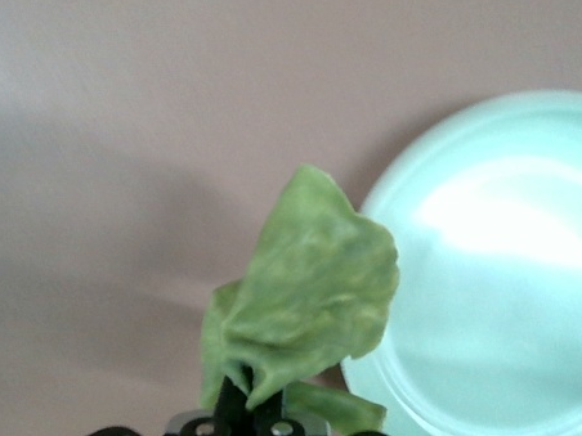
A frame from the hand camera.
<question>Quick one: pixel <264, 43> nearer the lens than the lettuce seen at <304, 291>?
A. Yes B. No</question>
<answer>B</answer>
